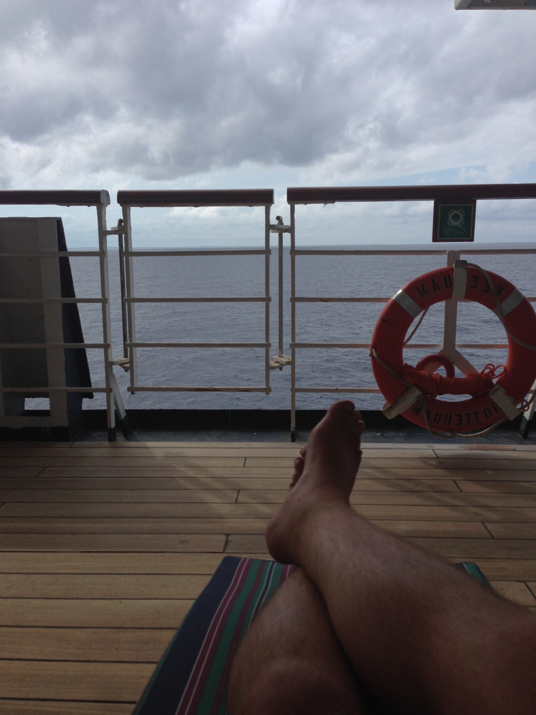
### How far does the camera sit from the railing vertical post at pixel (x=292, y=324)?
9.9 feet from the camera.

### If you stretched a string from the railing vertical post at pixel (x=292, y=324) straight to the green life buoy sign at pixel (x=454, y=220), how long would it be?
Approximately 2.7 feet.

### camera to the white ship railing at pixel (x=133, y=299) distance pls
Around 9.7 feet.

### Report the point-to-point distance between pixel (x=5, y=376) and the white ship railing at pixel (x=133, y=299).
approx 2.3 feet

### How far off is pixel (x=515, y=365) from pixel (x=23, y=358)?
approx 7.2 feet

### Less than 7 feet between the lens and the green life buoy sign? Answer yes or no.
no

### Work out how far pixel (x=515, y=365) is from the camera's viewpoint.
9.2 feet from the camera.

### Tell me the distance from the viewpoint to pixel (x=34, y=309).
9.9 feet from the camera.

